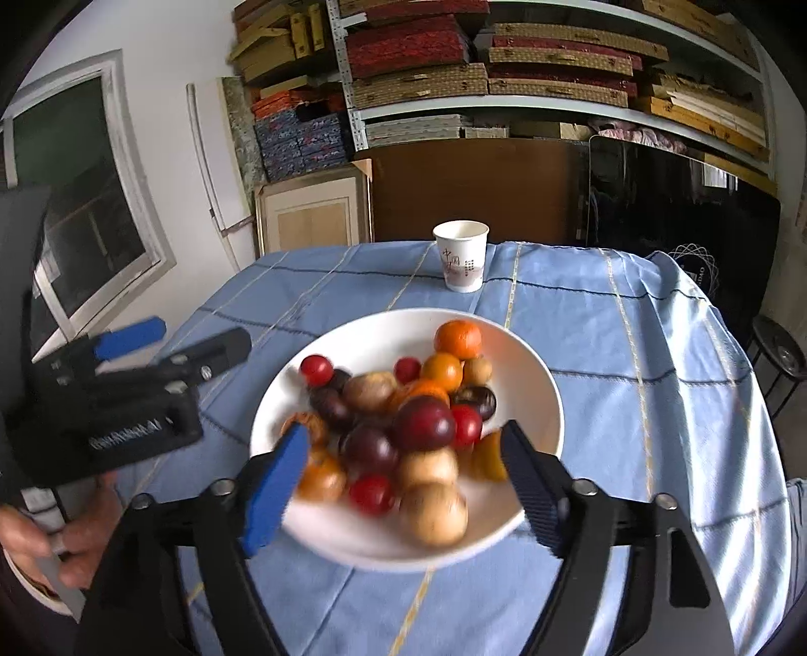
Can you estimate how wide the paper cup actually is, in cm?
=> 6.0 centimetres.
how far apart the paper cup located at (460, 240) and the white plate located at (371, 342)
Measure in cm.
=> 16.6 centimetres.
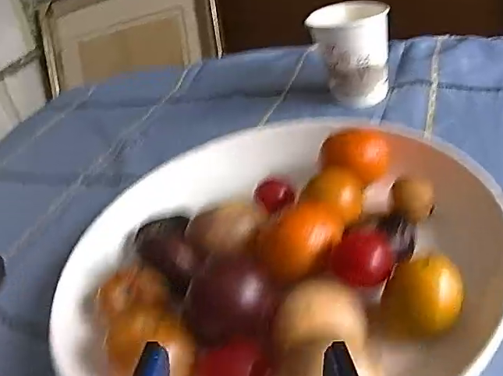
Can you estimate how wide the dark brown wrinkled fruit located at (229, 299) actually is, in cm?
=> 4.2 centimetres.
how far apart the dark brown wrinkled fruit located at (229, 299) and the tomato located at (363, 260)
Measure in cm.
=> 6.3 centimetres.
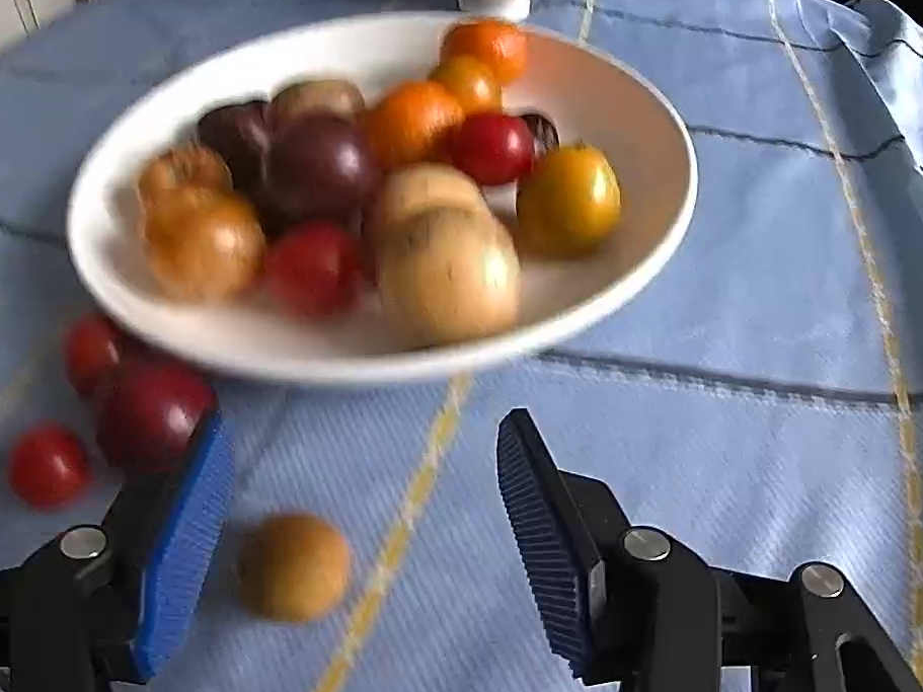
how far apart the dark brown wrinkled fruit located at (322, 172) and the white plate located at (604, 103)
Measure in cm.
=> 15.3 centimetres.
